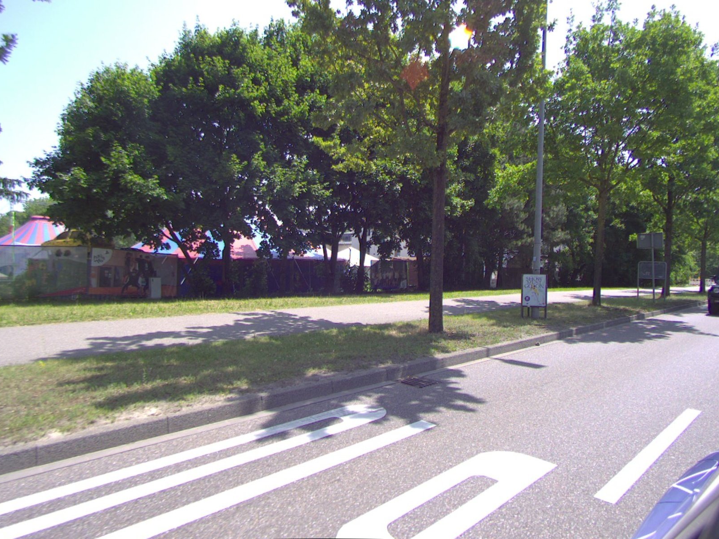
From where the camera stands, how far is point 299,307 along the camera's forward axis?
1203 cm

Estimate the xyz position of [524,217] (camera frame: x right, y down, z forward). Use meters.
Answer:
(10.21, -3.13, 28.48)

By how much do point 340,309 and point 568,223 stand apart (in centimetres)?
3175

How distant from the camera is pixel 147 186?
548 inches

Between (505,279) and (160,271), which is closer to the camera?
(160,271)

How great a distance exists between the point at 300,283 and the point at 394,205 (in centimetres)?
654

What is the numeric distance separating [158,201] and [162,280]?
467 centimetres

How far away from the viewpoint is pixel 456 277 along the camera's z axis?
108 ft

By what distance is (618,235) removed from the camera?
130ft

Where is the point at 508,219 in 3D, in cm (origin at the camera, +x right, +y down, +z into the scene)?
(965, -315, 2973)

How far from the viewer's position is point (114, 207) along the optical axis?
1494cm

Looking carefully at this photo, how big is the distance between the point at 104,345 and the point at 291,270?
852 inches

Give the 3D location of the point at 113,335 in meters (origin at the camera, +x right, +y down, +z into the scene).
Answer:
(-4.22, 1.09, 7.41)

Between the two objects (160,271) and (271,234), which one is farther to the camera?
(160,271)

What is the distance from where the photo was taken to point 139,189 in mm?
14263

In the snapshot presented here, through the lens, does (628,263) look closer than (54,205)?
No

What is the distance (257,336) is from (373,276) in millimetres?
19226

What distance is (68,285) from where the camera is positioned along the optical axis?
15.9 m

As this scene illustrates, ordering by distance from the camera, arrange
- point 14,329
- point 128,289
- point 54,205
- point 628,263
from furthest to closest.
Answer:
point 628,263
point 128,289
point 54,205
point 14,329

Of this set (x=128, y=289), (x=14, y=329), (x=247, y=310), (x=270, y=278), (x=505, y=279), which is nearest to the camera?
(x=14, y=329)

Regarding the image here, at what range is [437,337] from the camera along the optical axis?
8565 mm

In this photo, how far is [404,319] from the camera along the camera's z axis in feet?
35.6

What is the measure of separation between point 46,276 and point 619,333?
17789 millimetres
